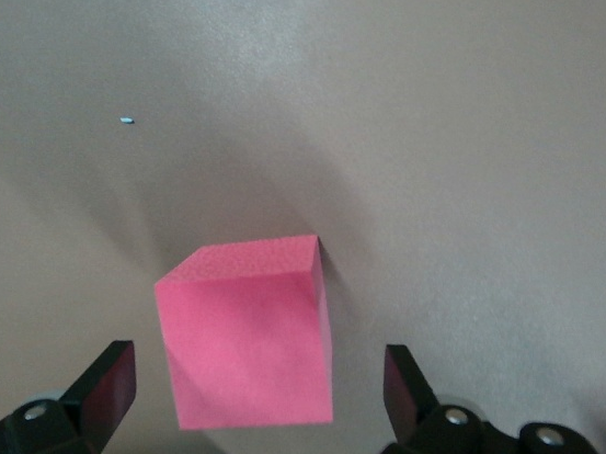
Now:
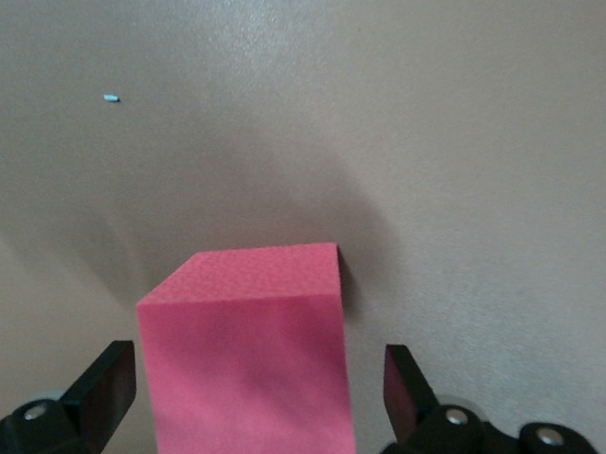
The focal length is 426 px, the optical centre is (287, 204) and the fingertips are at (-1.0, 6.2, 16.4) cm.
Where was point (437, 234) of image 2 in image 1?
[417, 228]
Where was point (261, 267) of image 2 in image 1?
[253, 254]
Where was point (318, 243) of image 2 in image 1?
[302, 236]
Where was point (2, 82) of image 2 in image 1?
[36, 110]
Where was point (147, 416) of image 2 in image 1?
[165, 389]
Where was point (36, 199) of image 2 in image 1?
[66, 206]
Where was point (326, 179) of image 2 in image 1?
[310, 180]
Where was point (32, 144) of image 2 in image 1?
[61, 160]
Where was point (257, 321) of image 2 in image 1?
[248, 297]
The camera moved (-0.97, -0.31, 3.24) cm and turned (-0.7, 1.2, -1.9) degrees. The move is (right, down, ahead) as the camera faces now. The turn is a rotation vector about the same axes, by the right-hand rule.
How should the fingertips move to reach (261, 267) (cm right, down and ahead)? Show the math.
In image 1: (253, 254)
Lens distortion: small
Without the rotation = (253, 254) rotated by (0.7, -1.2, 1.9) degrees = (243, 248)
Parallax in y = 248 - 267 = -19 px
Pixels from centre = 248 - 204 = 44 px
Depth = (focal length * move down - pixels from centre * move ahead) / parallax = (426 * (-0.31) - 44 * 3.24) / (-19) = (-132.06 - 142.56) / (-19) = -274.62 / (-19) = 14.5 cm
Right of the camera = (x - centre x) * depth / focal length = (261 - 287) * 14.5 / 426 = -0.9 cm
Down from the camera = (y - centre y) * depth / focal length = (267 - 204) * 14.5 / 426 = 2.1 cm
From the fingertips = (right, down, depth) - fingertips = (-0.9, 2.1, 14.5) - (-1.0, 6.2, 16.4) = (0.1, -4.1, -1.9) cm
Between the fingers? no
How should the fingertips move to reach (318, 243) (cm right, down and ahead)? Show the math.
In image 1: (302, 236)
Lens distortion: small
Without the rotation = (302, 236) rotated by (0.7, -1.2, 1.9) degrees = (292, 231)
Parallax in x = 292 - 318 = -26 px
Pixels from centre = 292 - 287 = 5 px
Depth = (focal length * move right - pixels from centre * move ahead) / parallax = (426 * (-0.97) - 5 * 3.24) / (-26) = (-413.22 - 16.2) / (-26) = -429.42 / (-26) = 16.5 cm
Right of the camera = (x - centre x) * depth / focal length = (318 - 287) * 16.5 / 426 = 1.2 cm
Down from the camera = (y - centre y) * depth / focal length = (243 - 204) * 16.5 / 426 = 1.5 cm
From the fingertips = (right, down, depth) - fingertips = (1.2, 1.5, 16.5) - (-1.0, 6.2, 16.4) = (2.2, -4.7, 0.1) cm
Between the fingers? no
